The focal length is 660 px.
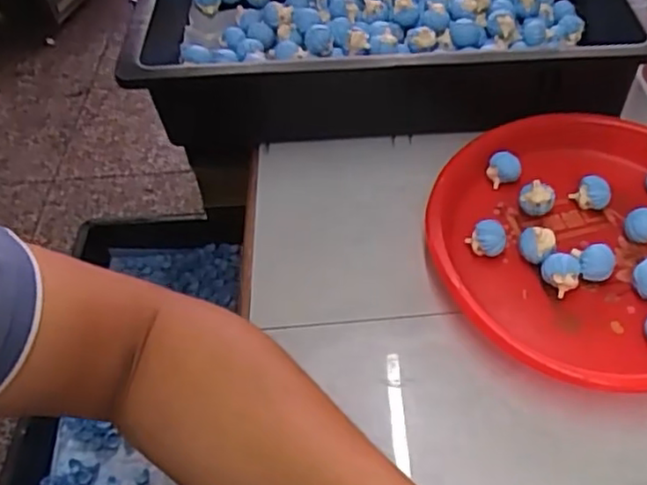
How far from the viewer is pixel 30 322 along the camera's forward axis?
350mm

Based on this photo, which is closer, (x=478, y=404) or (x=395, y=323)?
(x=478, y=404)

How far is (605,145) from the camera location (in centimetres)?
54.2

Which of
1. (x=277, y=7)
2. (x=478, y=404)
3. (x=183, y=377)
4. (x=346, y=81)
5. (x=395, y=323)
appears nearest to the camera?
(x=183, y=377)

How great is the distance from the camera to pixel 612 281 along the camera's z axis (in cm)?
46.7

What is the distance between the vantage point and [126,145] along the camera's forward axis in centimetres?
169.2

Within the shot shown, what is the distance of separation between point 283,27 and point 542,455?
0.469 metres

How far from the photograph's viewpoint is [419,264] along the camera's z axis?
0.512 m

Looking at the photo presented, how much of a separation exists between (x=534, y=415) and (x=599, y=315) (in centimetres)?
9.2

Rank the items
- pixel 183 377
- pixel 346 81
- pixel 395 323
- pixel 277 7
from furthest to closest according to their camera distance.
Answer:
pixel 277 7 > pixel 346 81 > pixel 395 323 > pixel 183 377

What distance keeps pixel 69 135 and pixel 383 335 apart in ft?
4.781

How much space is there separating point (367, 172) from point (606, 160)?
209 millimetres

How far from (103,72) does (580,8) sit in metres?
1.487

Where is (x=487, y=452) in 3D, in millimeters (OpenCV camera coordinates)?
(104, 132, 411)

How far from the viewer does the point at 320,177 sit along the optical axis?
583mm

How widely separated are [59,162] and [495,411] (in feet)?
4.915

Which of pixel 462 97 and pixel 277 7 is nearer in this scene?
pixel 462 97

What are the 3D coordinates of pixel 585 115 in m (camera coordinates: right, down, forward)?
(0.228, -0.110, 0.541)

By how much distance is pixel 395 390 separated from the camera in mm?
440

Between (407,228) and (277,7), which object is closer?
(407,228)

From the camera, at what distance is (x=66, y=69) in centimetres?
188.5

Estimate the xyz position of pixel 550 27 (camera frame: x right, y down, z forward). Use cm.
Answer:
(23.0, -21.8, 63.1)

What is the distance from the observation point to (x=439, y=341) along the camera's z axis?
46.1 cm
